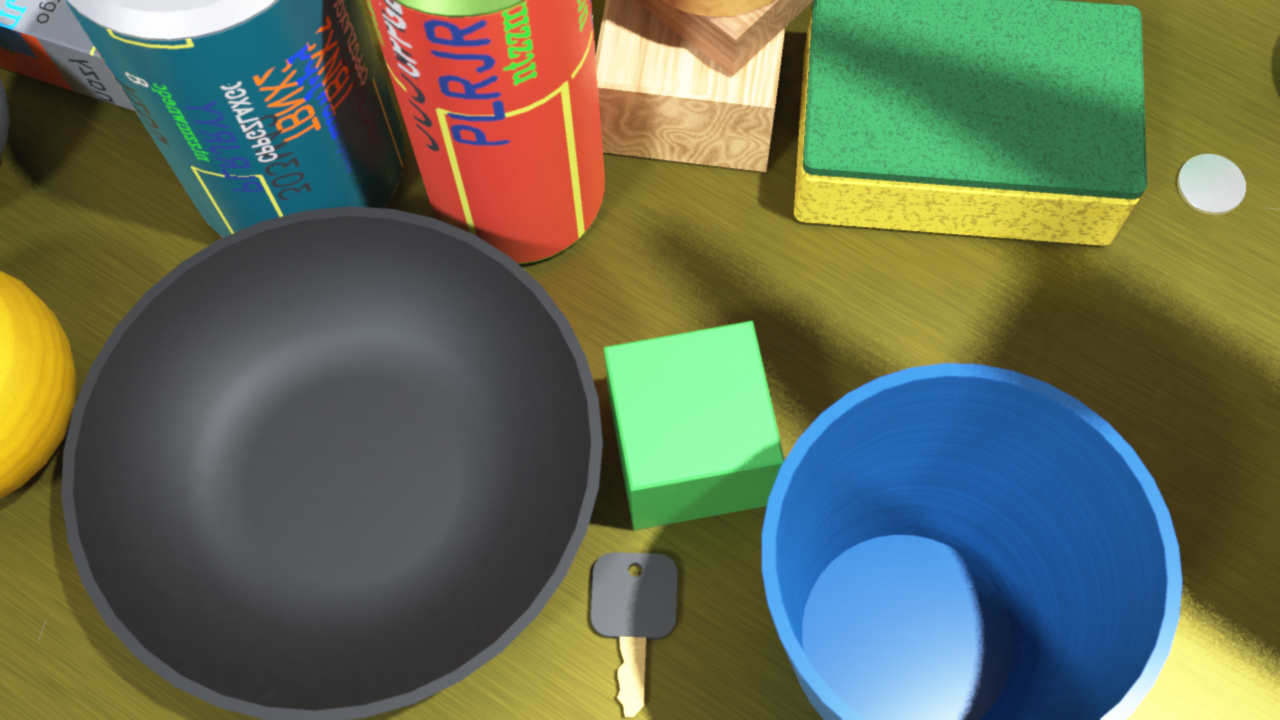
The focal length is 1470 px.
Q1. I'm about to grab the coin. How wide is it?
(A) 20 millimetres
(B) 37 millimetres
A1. A

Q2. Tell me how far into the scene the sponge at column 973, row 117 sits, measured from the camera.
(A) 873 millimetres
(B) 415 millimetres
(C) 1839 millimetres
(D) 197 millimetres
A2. B

